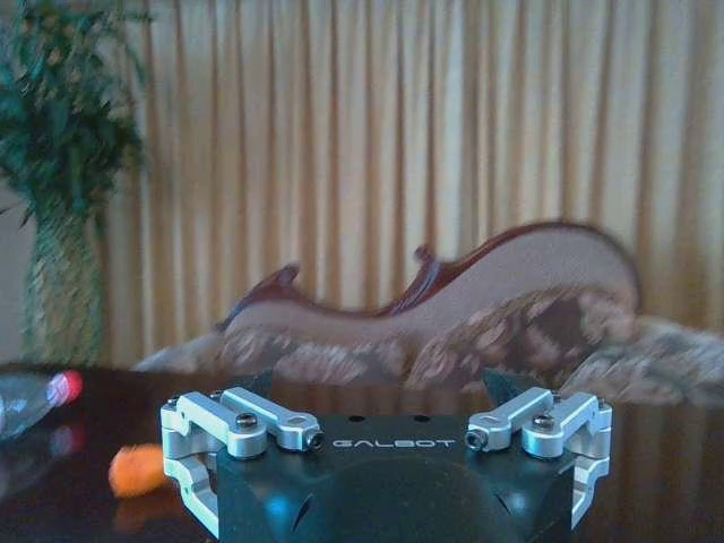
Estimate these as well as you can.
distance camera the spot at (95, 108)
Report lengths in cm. 187.6 centimetres
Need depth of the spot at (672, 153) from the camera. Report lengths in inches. 81.7 inches
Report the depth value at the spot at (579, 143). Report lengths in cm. 215.3 centimetres
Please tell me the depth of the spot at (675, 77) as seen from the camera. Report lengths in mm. 2053 millimetres
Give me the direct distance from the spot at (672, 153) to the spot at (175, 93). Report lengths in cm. 258.1 centimetres
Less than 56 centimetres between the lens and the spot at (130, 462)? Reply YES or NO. YES
